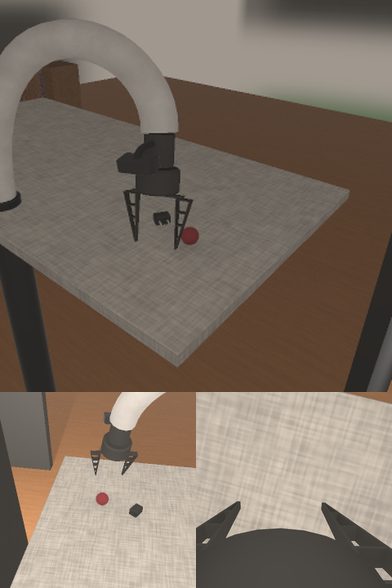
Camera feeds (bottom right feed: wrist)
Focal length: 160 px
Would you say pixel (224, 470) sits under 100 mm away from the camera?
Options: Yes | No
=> No
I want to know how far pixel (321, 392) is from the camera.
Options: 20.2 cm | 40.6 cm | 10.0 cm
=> 20.2 cm
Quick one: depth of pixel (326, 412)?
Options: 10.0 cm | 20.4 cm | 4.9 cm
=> 20.4 cm
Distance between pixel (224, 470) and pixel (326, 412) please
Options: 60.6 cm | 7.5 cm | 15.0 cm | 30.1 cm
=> 15.0 cm
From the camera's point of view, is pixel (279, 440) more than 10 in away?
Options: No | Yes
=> No
